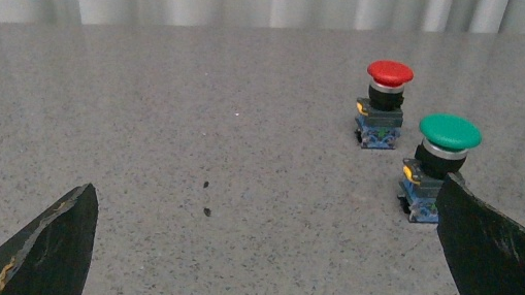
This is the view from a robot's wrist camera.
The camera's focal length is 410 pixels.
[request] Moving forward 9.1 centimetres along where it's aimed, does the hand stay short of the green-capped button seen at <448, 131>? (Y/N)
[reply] Y.
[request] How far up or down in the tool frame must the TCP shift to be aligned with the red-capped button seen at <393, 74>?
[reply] Down 82 millimetres.
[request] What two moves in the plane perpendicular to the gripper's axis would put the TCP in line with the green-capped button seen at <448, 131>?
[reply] Right 142 millimetres and down 82 millimetres.
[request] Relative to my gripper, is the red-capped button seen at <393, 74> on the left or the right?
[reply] Right.
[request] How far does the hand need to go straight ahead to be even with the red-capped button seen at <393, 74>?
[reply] 239 millimetres.
